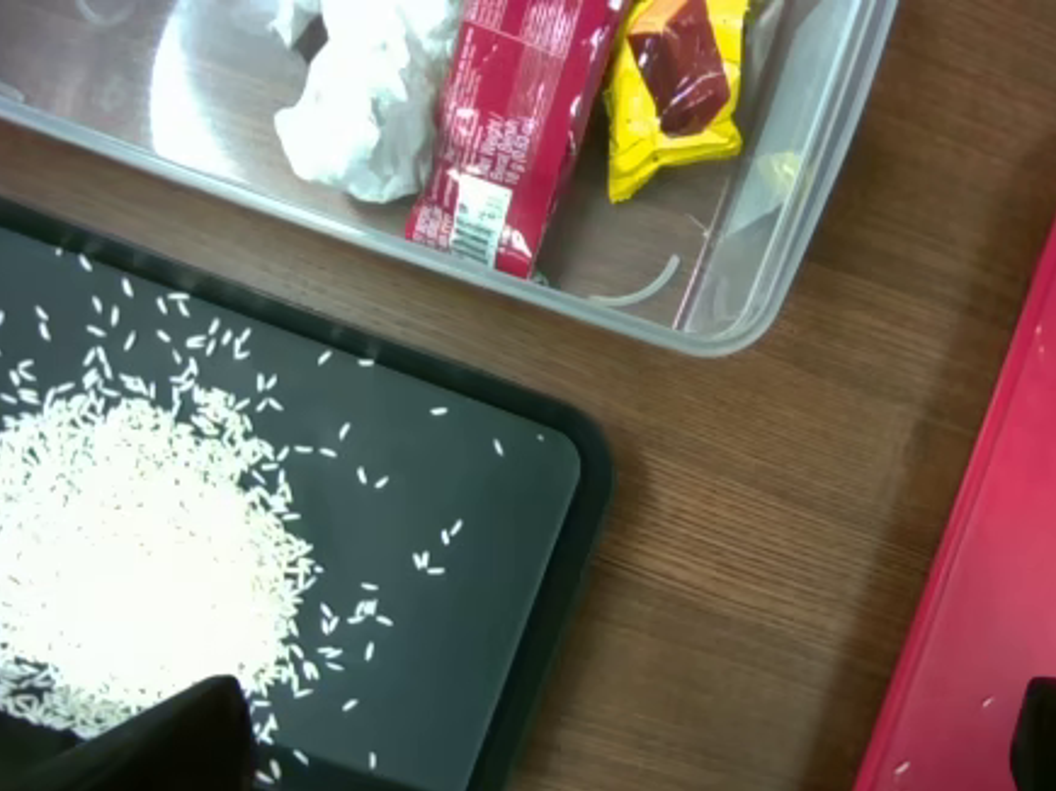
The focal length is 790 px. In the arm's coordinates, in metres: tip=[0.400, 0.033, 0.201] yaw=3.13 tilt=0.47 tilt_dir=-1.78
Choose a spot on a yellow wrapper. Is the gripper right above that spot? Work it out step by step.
Yellow wrapper: at (673, 93)
Going straight down, the gripper lands at: (583, 528)
Error right in the image ≈ 0.027 m
Error up in the image ≈ 0.150 m
Image right, in the arm's axes = (cos(yaw), sin(yaw)) = (cos(3.13), sin(3.13)) = (-1.000, 0.012)
Image up, in the arm's axes = (-sin(yaw), cos(yaw)) = (-0.012, -1.000)
Move = error right × image right + error up × image up = 0.027 × (-1.000, 0.012) + 0.150 × (-0.012, -1.000) = (-0.029, -0.150) m
New position = tip + move = (0.400, 0.033) + (-0.029, -0.150) = (0.371, -0.117) m
Length of the move = √((-0.029)² + (-0.150)²) = 0.153 m
Lined up (within 0.02 m)? 0.153 ≥ 0.02, so no
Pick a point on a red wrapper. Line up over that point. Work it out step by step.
Red wrapper: at (532, 47)
Going straight down, the gripper lands at: (583, 528)
Error right in the image ≈ -0.020 m
Error up in the image ≈ 0.158 m
Image right, in the arm's axes = (cos(yaw), sin(yaw)) = (cos(3.13), sin(3.13)) = (-1.000, 0.012)
Image up, in the arm's axes = (-sin(yaw), cos(yaw)) = (-0.012, -1.000)
Move = error right × image right + error up × image up = -0.020 × (-1.000, 0.012) + 0.158 × (-0.012, -1.000) = (0.018, -0.158) m
New position = tip + move = (0.400, 0.033) + (0.018, -0.158) = (0.418, -0.125) m
Length of the move = √(0.018² + (-0.158)²) = 0.159 m
Already lined up (within 0.02 m)? 0.159 ≥ 0.02, so no
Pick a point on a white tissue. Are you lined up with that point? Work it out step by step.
White tissue: at (355, 132)
Going straight down, the gripper lands at: (583, 528)
Error right in the image ≈ -0.072 m
Error up in the image ≈ 0.126 m
Image right, in the arm's axes = (cos(yaw), sin(yaw)) = (cos(3.13), sin(3.13)) = (-1.000, 0.012)
Image up, in the arm's axes = (-sin(yaw), cos(yaw)) = (-0.012, -1.000)
Move = error right × image right + error up × image up = -0.072 × (-1.000, 0.012) + 0.126 × (-0.012, -1.000) = (0.070, -0.127) m
New position = tip + move = (0.400, 0.033) + (0.070, -0.127) = (0.470, -0.094) m
Length of the move = √(0.070² + (-0.127)²) = 0.145 m
Lined up (within 0.02 m)? 0.145 ≥ 0.02, so no
